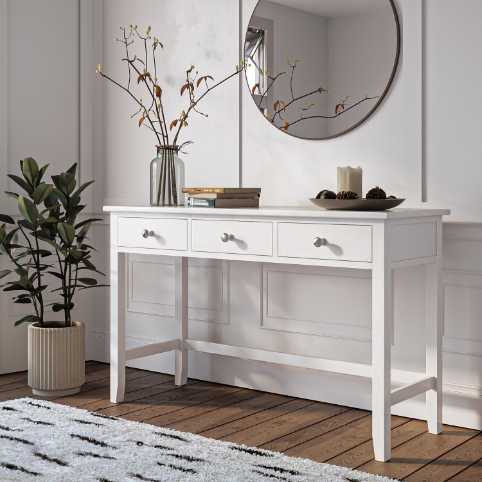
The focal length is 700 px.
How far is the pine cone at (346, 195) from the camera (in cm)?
255.1
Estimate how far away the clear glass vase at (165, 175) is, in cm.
318.6
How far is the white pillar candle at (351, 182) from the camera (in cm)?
262.7
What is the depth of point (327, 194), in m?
2.607
